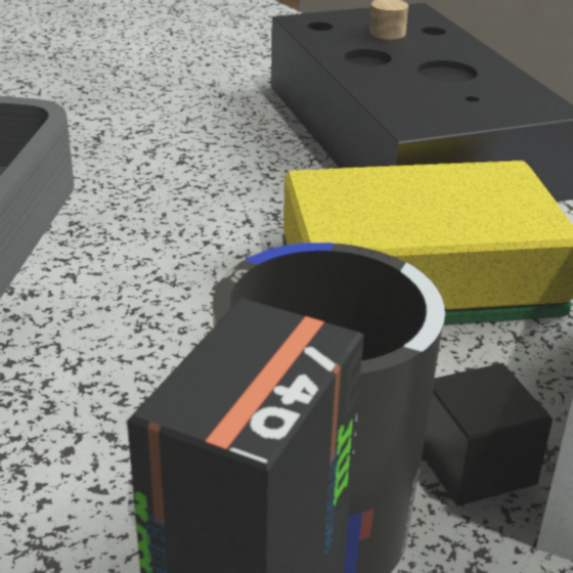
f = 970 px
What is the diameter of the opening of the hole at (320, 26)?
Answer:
1.4 centimetres
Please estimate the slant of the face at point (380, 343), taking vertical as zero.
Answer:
1 degree
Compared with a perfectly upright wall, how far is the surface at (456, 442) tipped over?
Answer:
0 degrees
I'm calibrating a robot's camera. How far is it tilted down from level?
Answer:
34 degrees
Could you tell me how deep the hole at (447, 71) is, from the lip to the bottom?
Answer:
0.3 centimetres
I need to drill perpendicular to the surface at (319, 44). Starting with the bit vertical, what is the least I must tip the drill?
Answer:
0 degrees
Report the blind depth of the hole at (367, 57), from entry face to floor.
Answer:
0.4 centimetres
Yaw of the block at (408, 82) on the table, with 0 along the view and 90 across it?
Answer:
20 degrees
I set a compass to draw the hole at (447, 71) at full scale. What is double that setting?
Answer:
2.9 centimetres
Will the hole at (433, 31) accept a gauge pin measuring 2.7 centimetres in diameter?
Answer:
no
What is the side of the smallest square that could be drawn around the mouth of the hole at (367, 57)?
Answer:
2.3 centimetres
